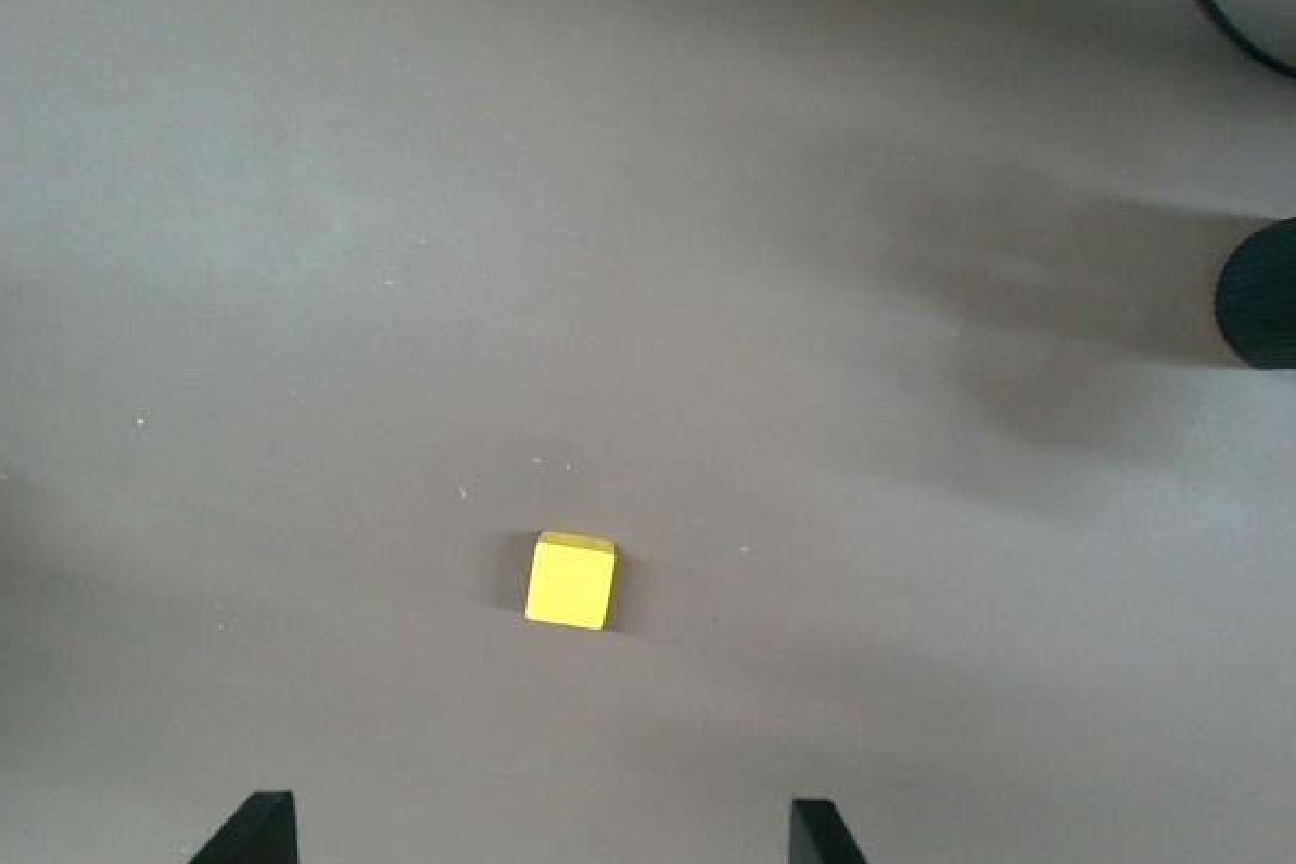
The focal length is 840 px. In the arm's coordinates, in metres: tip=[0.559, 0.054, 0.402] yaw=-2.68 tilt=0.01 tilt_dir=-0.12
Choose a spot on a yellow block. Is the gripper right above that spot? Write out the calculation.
Yellow block: at (574, 565)
Spot straight below the gripper: (590, 543)
Error right in the picture ≈ -0.010 m
Error up in the picture ≈ -0.011 m
Picture right, in the arm's axes = (cos(yaw), sin(yaw)) = (cos(-2.68), sin(-2.68)) = (-0.895, -0.445)
Picture up, in the arm's axes = (-sin(yaw), cos(yaw)) = (0.445, -0.895)
Move = error right × picture right + error up × picture up = -0.010 × (-0.895, -0.445) + (-0.011) × (0.445, -0.895) = (0.004, 0.014) m
Target = tip + move = (0.559, 0.054) + (0.004, 0.014) = (0.563, 0.068) m
Length of the move = √(0.004² + 0.014²) = 0.015 m
Lined up (within 0.02 m)? 0.015 < 0.02, so yes
